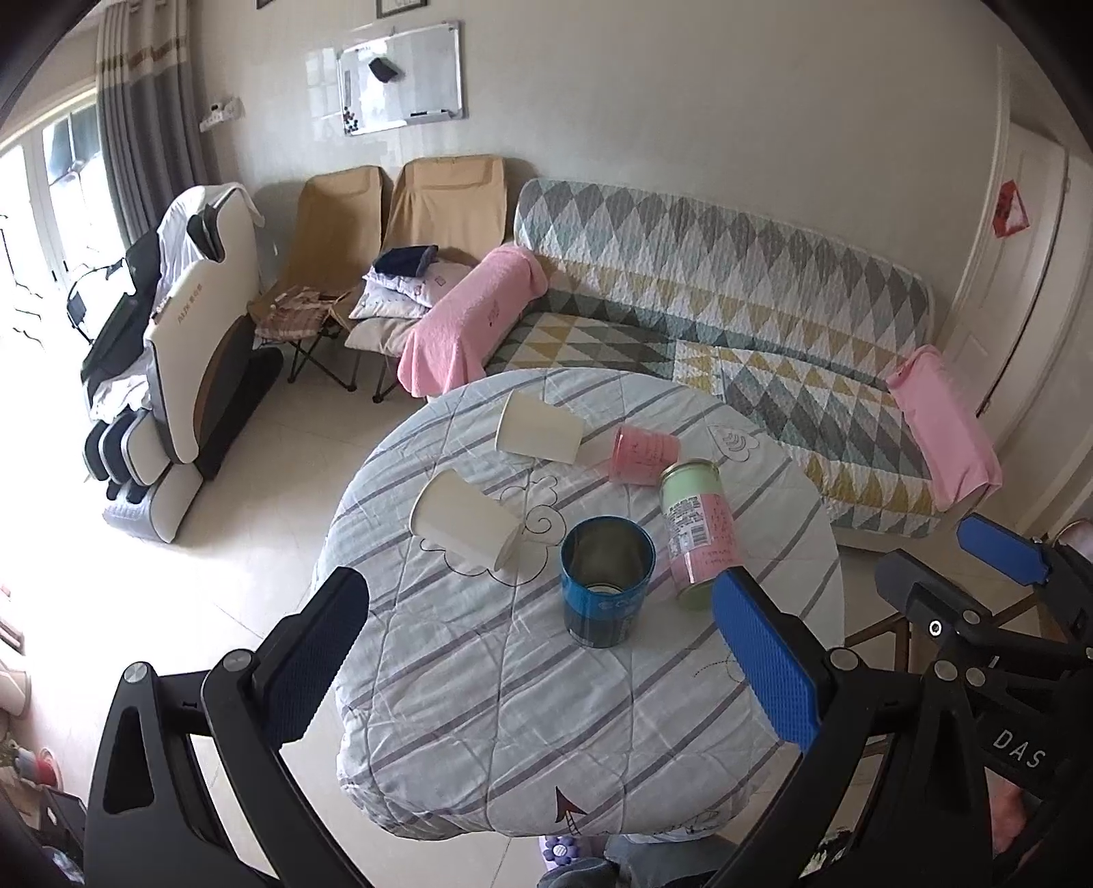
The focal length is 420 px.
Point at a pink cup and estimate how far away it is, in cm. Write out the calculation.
Position in the image: (645, 453)
Edges: (637, 486), (648, 431)
Apparent span = √((648 - 637)² + (486 - 431)²) = 56 px
Physical span ≈ 5.8 cm
Distance from the camera = focal length · physical span / apparent span = 420 · 5.8 / 56 = 43.5 cm
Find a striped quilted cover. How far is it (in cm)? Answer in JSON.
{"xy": [546, 718], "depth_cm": 28.9}
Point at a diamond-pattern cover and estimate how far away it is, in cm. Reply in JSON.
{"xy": [717, 286], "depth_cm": 121.4}
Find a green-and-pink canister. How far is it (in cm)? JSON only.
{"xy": [697, 533], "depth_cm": 34.2}
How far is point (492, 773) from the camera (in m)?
0.26
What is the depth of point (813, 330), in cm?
117.0
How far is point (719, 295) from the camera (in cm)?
122.8
